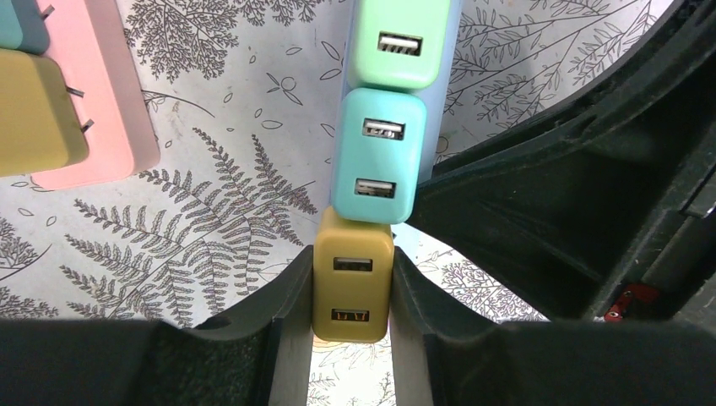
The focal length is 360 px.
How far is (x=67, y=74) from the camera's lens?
14.0cm

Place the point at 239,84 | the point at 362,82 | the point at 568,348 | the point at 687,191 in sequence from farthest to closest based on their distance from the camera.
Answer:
the point at 239,84
the point at 362,82
the point at 687,191
the point at 568,348

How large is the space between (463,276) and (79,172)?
18.9 centimetres

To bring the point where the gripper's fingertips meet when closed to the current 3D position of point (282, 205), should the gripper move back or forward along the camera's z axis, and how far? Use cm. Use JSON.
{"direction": "forward", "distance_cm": 3.7}

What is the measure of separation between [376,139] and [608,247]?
0.075 metres

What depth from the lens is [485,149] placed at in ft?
0.469

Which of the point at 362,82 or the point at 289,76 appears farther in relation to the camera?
the point at 289,76

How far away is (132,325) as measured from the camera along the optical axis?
0.034 meters

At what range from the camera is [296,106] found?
0.175 meters

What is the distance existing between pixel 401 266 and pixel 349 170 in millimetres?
36

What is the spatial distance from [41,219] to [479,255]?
0.210 meters

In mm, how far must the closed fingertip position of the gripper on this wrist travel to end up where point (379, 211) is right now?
42

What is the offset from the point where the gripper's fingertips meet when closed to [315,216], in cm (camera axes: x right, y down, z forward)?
(-2.1, -1.4, 3.9)

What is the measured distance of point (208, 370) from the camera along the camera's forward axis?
0.048 meters

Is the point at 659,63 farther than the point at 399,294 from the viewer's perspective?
No

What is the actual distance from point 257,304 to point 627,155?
0.097m

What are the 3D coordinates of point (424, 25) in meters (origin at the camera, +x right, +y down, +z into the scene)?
(0.018, -0.050, 0.101)

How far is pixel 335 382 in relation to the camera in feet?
0.700

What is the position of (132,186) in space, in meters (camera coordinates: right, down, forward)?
(-0.113, -0.010, 0.180)

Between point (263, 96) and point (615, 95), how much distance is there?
140 millimetres

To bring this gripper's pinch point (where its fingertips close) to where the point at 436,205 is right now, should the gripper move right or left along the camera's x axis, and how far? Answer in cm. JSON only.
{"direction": "right", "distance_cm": 3.1}

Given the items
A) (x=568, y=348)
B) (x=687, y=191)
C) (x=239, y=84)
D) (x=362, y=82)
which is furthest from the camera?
(x=239, y=84)

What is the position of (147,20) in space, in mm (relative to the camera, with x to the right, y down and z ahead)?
(-96, -84, 162)

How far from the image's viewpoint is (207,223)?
0.186m

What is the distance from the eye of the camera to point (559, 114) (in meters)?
0.127

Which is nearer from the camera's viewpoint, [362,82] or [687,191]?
[687,191]

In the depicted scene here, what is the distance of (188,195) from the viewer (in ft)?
0.598
